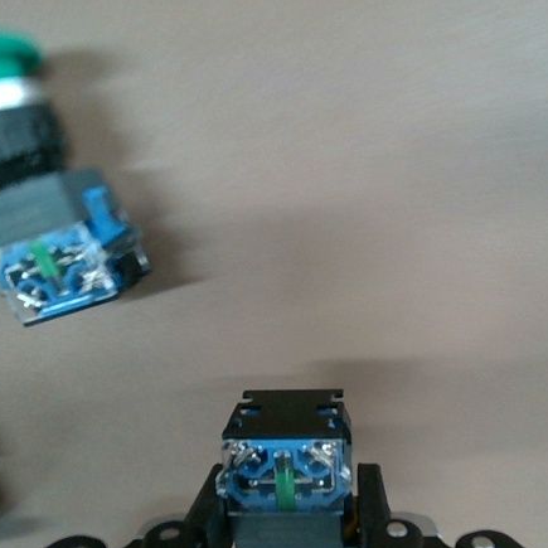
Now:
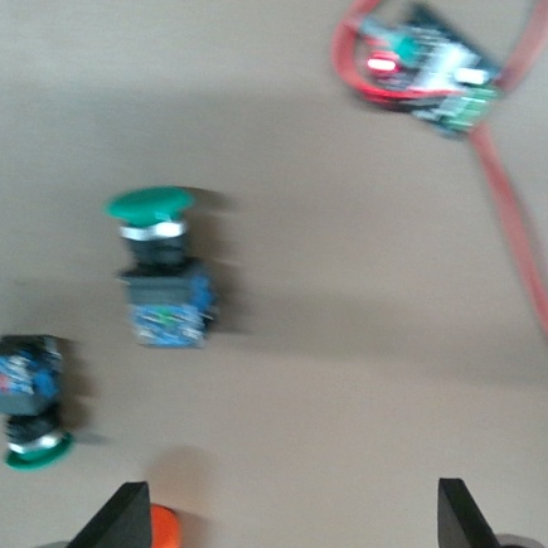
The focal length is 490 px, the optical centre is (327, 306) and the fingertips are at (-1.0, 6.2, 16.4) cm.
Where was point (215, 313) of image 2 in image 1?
[136, 251]
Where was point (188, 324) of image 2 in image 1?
[86, 262]
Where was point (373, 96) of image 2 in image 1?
out of view
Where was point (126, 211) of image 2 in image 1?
out of view
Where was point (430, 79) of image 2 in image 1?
out of view
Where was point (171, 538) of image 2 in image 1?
out of view
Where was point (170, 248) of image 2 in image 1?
[18, 129]
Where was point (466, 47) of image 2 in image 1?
out of view
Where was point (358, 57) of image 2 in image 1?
out of view
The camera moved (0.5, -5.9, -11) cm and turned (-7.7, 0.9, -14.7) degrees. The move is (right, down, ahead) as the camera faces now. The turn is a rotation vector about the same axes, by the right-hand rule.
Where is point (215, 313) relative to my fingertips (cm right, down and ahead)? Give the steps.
Same point in image 1: (136, 251)
Lens distortion: small
With the camera's turn undone = (136, 251) rotated by (7.7, -0.9, 14.7) degrees = (151, 133)
Shift in y = 133 − 313 = -180 px
Pixels from centre = 133 − 306 = -173 px
Depth = (focal length × move down − pixels from centre × move ahead) / shift = (490 × (-5.9) − (-173) × (-11)) / (-180) = (-2891 − 1903) / (-180) = -4794 / (-180) = 26.6 cm
Right of the camera = (x − centre x) × depth / focal length = (215 − 327) × 26.6 / 490 = -6.1 cm
Down from the camera = (y − centre y) × depth / focal length = (313 − 306) × 26.6 / 490 = 0.4 cm
From the fingertips = (right, down, depth) − fingertips = (-6.1, 0.4, 26.6) − (-1.0, 6.2, 16.4) = (-5.1, -5.8, 10.2) cm
Between the fingers? no
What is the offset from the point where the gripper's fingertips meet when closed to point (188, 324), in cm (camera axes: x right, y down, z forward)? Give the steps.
Same point in image 1: (86, 262)
Lens distortion: small
With the camera's turn undone = (86, 262) rotated by (7.7, -0.9, 14.7) degrees = (97, 131)
Shift in y = 131 − 324 = -193 px
Pixels from centre = 131 − 306 = -175 px
Depth = (focal length × move down − pixels from centre × move ahead) / shift = (490 × (-5.9) − (-175) × (-11)) / (-193) = (-2891 − 1925) / (-193) = -4816 / (-193) = 25.0 cm
Right of the camera = (x − centre x) × depth / focal length = (188 − 327) × 25.0 / 490 = -7.1 cm
Down from the camera = (y − centre y) × depth / focal length = (324 − 306) × 25.0 / 490 = 0.9 cm
From the fingertips = (right, down, depth) − fingertips = (-7.1, 0.9, 25.0) − (-1.0, 6.2, 16.4) = (-6.1, -5.3, 8.6) cm
Between the fingers? no
